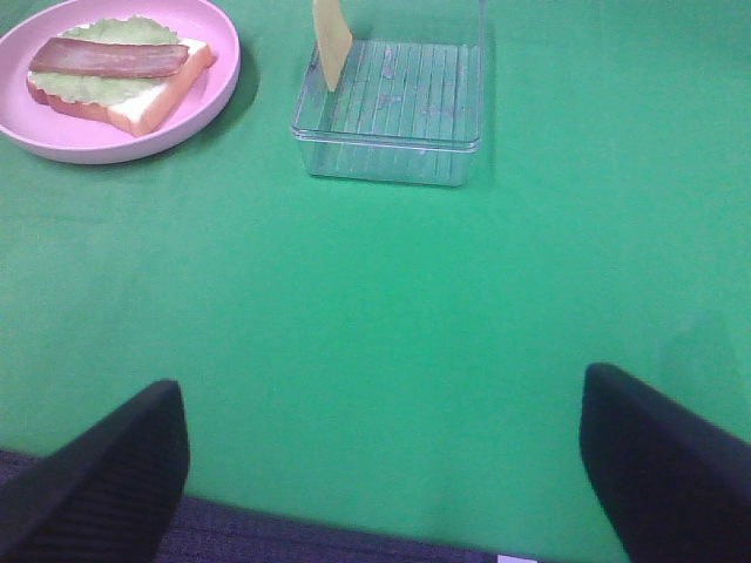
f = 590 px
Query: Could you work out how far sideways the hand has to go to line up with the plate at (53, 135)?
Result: 24.6cm to the left.
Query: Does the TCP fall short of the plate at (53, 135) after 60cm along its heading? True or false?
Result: false
